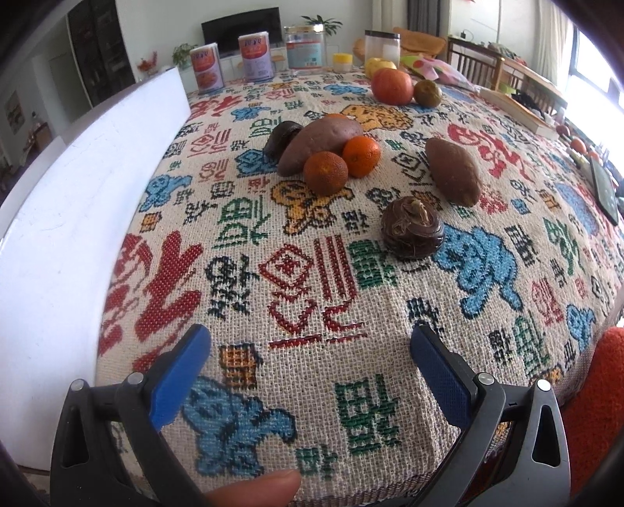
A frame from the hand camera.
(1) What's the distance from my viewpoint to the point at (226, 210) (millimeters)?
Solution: about 174 millimeters
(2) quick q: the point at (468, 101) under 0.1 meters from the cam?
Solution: nope
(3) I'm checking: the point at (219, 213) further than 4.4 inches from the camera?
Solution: yep
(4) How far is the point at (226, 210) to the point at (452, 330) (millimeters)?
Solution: about 172 millimeters
